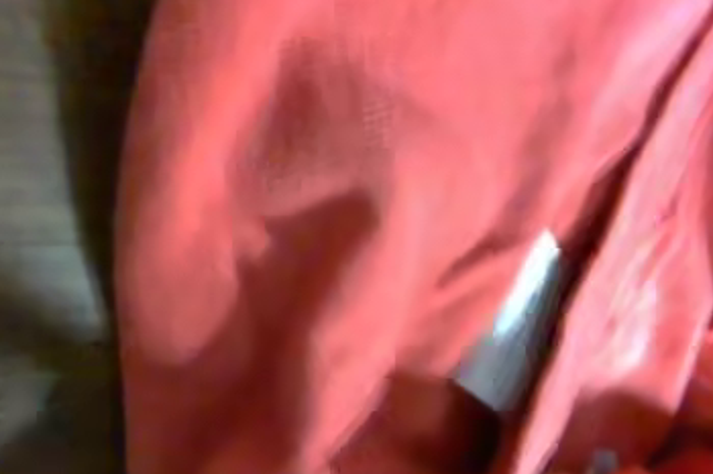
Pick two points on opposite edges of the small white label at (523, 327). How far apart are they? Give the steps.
True size ≈ 2.9 cm
Edges: (478, 401), (559, 271)
Size in the image = √((559 − 478)² + (401 − 271)²) = 153 px
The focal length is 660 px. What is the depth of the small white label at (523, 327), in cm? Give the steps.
Distance from the camera = focal length × true size / size in the image = 660 × 2.9 / 153 = 12.5 cm
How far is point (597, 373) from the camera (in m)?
0.141
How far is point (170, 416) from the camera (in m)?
0.080
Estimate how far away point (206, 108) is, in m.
0.067
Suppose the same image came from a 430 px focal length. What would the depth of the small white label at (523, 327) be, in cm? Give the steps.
Distance from the camera = focal length × true size / size in the image = 430 × 2.9 / 153 = 8.2 cm
